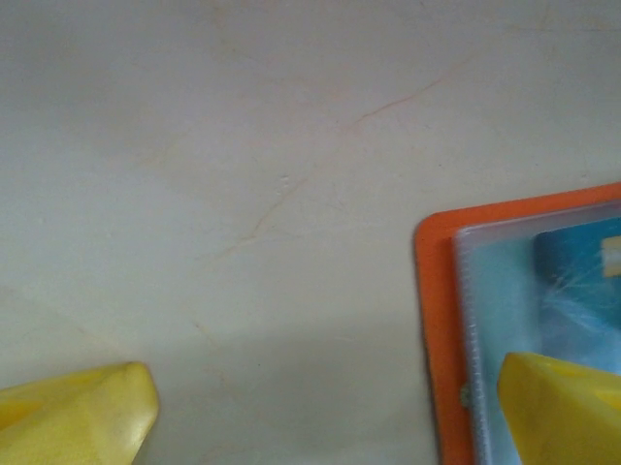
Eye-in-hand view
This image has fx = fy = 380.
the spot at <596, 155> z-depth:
0.11 m.
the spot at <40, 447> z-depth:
0.06 m.
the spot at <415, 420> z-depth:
0.10 m.
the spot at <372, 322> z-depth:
0.10 m.
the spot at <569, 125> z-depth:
0.11 m.
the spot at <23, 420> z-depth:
0.06 m.
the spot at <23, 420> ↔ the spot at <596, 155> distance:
0.15 m.
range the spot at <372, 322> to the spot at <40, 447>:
0.07 m.
